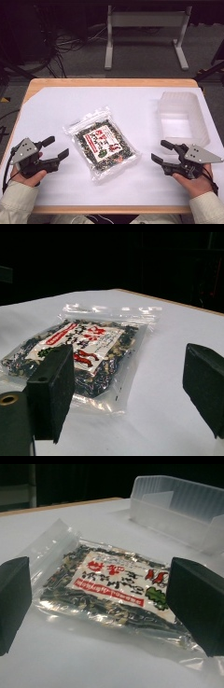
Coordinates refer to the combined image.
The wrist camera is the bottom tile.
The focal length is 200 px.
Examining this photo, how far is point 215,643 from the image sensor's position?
0.082 m

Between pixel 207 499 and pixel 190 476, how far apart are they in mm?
508

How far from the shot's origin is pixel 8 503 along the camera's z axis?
1.607 m

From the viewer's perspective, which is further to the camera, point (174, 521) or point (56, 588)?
point (174, 521)

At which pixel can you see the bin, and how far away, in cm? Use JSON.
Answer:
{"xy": [190, 510], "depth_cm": 50.0}

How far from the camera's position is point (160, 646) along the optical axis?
201 millimetres

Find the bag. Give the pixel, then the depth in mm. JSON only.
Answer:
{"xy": [112, 587], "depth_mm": 233}

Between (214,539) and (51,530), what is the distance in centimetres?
28.4

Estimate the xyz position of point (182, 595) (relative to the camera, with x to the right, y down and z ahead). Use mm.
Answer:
(33, 9, 100)

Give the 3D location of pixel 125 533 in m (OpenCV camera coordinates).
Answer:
(0.026, -0.087, 0.424)

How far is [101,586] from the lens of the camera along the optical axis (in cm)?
23.1

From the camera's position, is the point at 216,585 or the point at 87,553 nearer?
the point at 216,585

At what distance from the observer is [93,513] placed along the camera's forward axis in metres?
0.499

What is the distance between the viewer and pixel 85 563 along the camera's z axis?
10.53 inches

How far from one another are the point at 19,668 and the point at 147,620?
12.2 centimetres

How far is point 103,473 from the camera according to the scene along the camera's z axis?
136.0 centimetres

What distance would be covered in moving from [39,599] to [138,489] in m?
0.372

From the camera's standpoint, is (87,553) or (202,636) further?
(87,553)

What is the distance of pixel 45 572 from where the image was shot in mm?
250
